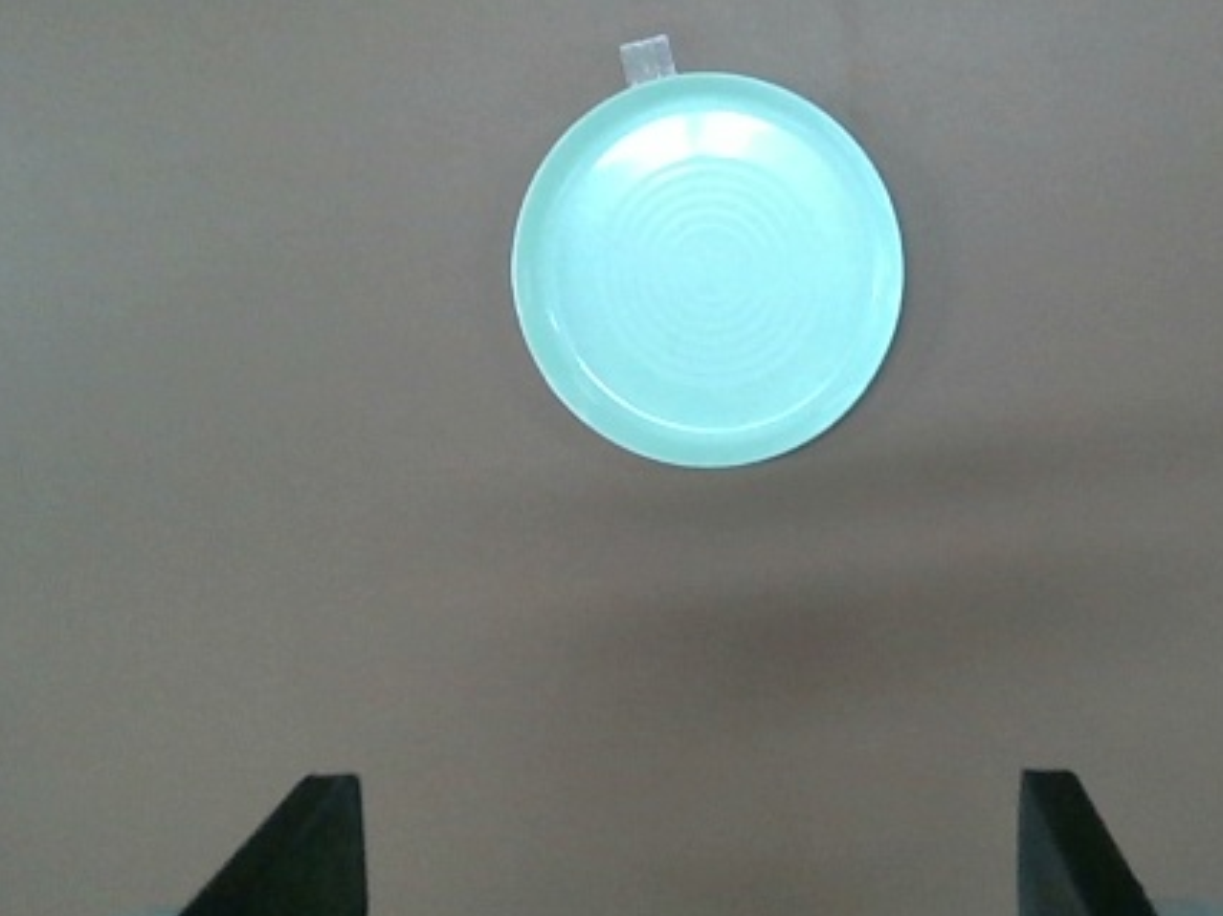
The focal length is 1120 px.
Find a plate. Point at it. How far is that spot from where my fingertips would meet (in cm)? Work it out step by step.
Where the fingertips would meet: at (691, 797), depth: about 16.4 cm
Plate: at (710, 256), depth: about 53.2 cm
Ahead = object depth - fingertip depth = 53.2 - 16.4 = 36.8 cm
Right of the fingertips: about -1.4 cm
Down from the fingertips: about -12.0 cm
Total distance = sqrt(ahead^2 + right^2 + down^2) = sqrt(36.8^2 + (-1.4)^2 + (-12.0)^2) = 38.7 cm
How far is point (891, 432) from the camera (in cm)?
54.2
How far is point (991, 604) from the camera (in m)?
0.549
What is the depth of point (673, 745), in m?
0.571
